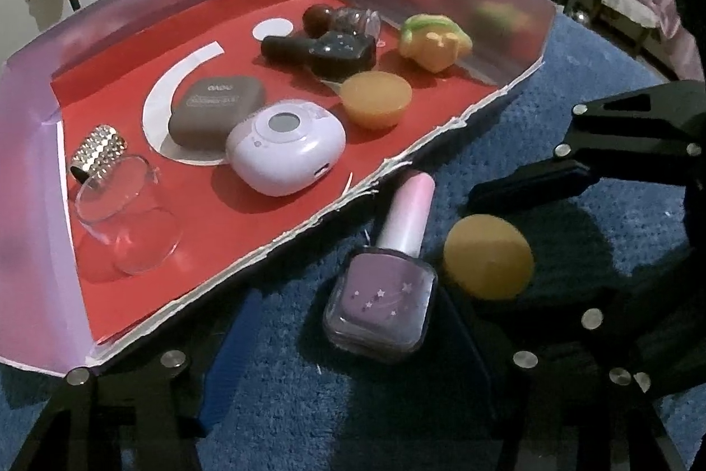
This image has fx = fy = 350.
the purple nail polish bottle span across (mm):
29
true distance the blue cloth @ (338, 462) to the purple nail polish bottle @ (379, 305) (mm):
59
